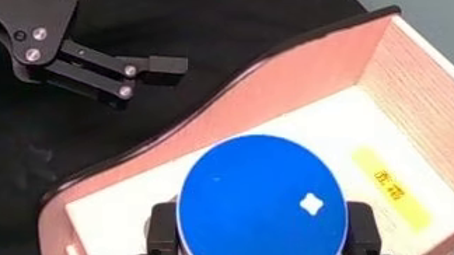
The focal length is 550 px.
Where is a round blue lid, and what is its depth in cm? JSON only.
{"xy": [262, 219], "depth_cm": 14.8}
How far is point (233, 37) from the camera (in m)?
0.458
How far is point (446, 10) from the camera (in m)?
0.454
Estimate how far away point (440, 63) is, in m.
0.265
